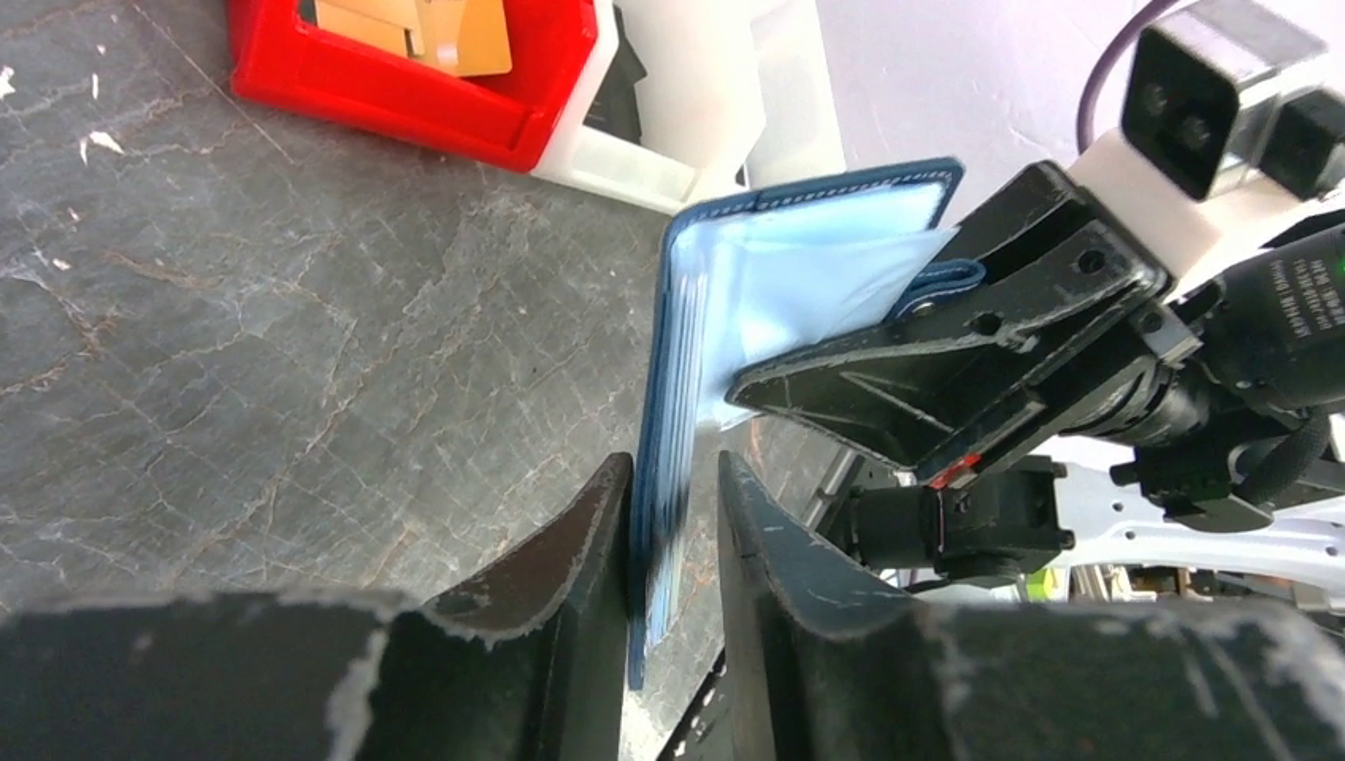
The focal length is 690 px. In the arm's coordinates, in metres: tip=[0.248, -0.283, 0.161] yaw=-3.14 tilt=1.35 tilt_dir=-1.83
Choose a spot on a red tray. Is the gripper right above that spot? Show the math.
Red tray: pixel (482, 118)
Spot straight below the gripper: (349, 531)
Offset right in the image ≈ 0.007 m
Offset up in the image ≈ 0.162 m
Image right, in the arm's axes = (cos(yaw), sin(yaw)) = (cos(-3.14), sin(-3.14)) = (-1.000, -0.002)
Image up, in the arm's axes = (-sin(yaw), cos(yaw)) = (0.002, -1.000)
Move = offset right × image right + offset up × image up = 0.007 × (-1.000, -0.002) + 0.162 × (0.002, -1.000) = (-0.007, -0.162) m
New position = tip + move = (0.248, -0.283) + (-0.007, -0.162) = (0.241, -0.445) m
Length of the move = √((-0.007)² + (-0.162)²) = 0.162 m
Lined up (within 0.02 m)? 0.162 ≥ 0.02, so no
